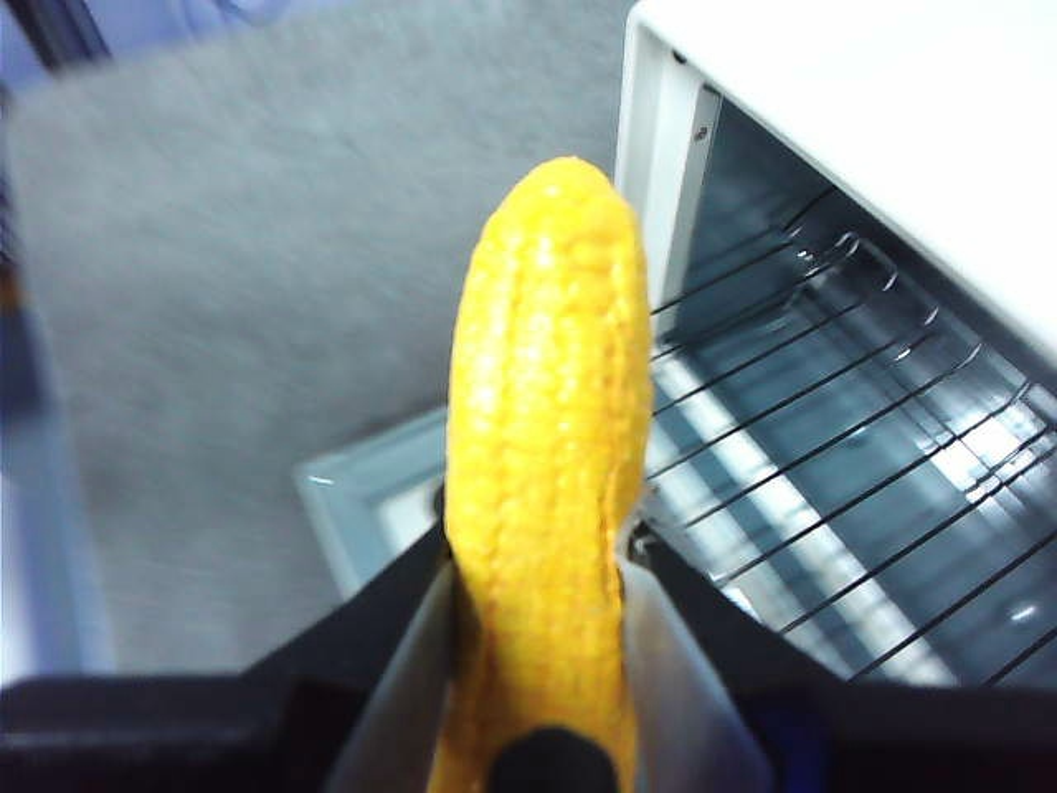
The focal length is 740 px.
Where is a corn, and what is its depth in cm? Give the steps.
Pixel: (549, 400)
Edges: (535, 727), (561, 159)
Size in pixels = √((561 - 535)² + (727 - 159)²) = 569 px
Physical size ≈ 8.9 cm
Depth = focal length × physical size / size in pixels = 740 × 8.9 / 569 = 11.6 cm
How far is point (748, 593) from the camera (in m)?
0.325
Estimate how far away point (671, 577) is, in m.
0.105
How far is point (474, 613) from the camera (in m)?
0.114
